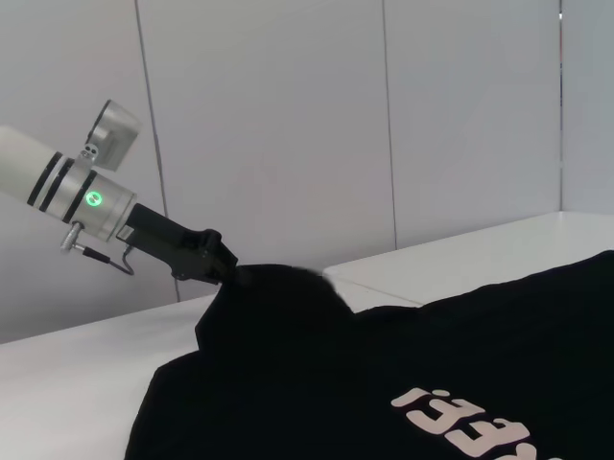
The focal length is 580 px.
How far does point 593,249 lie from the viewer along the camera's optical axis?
2.889 feet

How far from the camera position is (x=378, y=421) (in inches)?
17.10

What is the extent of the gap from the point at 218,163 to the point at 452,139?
0.435 m

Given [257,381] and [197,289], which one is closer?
[257,381]

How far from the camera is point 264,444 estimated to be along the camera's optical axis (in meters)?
0.415

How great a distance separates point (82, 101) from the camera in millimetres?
772

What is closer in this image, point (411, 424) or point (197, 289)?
point (411, 424)

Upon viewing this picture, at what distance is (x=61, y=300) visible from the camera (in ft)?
2.588

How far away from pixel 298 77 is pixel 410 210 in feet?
1.007

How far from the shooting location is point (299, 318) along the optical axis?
0.610m

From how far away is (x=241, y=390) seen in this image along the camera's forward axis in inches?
19.58

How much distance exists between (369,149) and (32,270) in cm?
54.1

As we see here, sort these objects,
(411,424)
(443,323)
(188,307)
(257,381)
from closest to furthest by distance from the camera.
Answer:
(411,424) → (257,381) → (443,323) → (188,307)

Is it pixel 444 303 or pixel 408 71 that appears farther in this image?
pixel 408 71

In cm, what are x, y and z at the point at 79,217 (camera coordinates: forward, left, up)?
(57.7, 23.0, 1.5)

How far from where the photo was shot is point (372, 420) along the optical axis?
0.437 meters

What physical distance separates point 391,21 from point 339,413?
2.338 feet

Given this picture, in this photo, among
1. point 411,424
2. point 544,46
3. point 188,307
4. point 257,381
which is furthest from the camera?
point 544,46

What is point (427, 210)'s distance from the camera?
3.426 feet

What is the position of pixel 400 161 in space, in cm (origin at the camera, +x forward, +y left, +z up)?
(100.5, -15.2, 12.2)

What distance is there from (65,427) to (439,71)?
2.662ft

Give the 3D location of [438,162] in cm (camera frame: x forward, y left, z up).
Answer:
(104.0, -22.5, 12.5)

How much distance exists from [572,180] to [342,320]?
727mm
